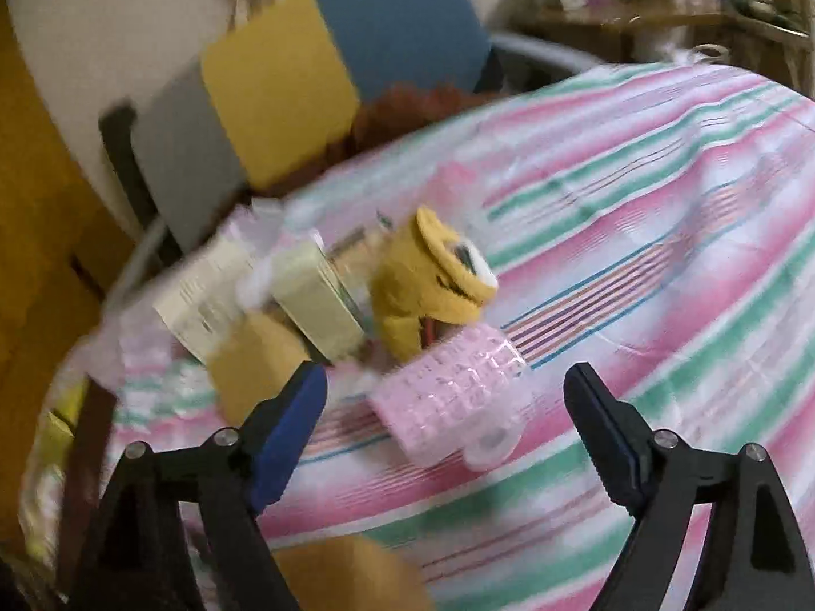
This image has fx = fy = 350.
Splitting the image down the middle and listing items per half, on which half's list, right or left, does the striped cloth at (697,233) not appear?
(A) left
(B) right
A
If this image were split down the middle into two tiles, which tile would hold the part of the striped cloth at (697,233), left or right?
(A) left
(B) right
B
